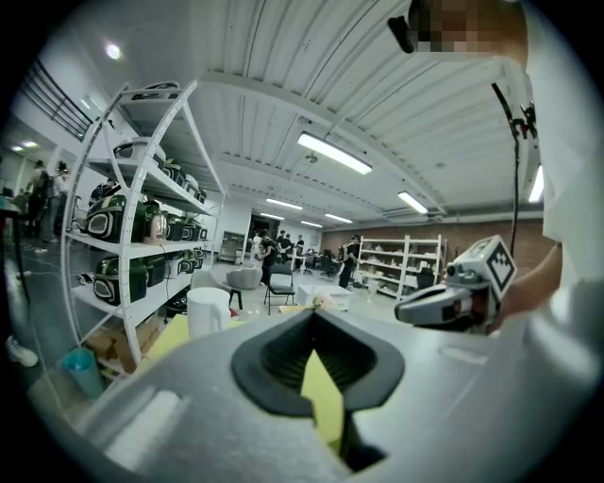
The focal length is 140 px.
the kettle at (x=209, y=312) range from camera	324 mm
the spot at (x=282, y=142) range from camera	2218 mm
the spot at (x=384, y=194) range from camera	3423 mm
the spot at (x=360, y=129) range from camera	1609 mm
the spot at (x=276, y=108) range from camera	1483 mm
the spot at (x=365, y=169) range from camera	1984 mm
